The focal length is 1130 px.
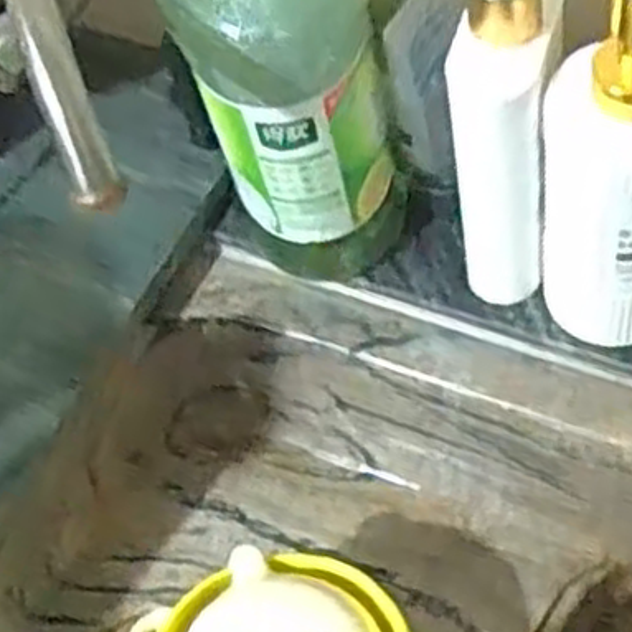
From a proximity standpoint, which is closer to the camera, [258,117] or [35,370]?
[258,117]

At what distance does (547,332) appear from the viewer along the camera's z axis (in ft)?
1.94

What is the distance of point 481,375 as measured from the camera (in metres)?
0.61

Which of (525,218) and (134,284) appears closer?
(525,218)

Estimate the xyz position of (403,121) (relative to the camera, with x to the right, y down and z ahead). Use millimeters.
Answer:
(44, -96, 567)

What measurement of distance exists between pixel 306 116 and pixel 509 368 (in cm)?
17.9

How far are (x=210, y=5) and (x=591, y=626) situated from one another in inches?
15.59

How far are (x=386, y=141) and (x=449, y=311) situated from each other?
3.83 inches

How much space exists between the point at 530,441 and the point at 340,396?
0.380 ft

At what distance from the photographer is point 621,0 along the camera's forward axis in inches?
16.91

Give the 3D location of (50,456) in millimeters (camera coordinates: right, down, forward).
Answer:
(-139, 75, 612)

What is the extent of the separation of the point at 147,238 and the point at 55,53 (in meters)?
0.23

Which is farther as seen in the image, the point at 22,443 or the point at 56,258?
the point at 56,258

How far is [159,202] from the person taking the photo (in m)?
0.65

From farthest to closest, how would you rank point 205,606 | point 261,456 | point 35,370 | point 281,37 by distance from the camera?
point 261,456 > point 35,370 > point 205,606 > point 281,37

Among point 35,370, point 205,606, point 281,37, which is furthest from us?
point 35,370

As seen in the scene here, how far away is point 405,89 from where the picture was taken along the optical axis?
0.56m

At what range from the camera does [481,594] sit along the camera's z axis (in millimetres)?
619

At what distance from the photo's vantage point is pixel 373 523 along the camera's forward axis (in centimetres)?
64.0

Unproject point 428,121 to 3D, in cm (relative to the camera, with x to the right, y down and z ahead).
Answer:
(5.7, -9.7, 57.2)

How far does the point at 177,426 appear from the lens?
706mm

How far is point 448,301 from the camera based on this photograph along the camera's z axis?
621 millimetres

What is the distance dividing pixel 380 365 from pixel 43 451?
0.18 metres
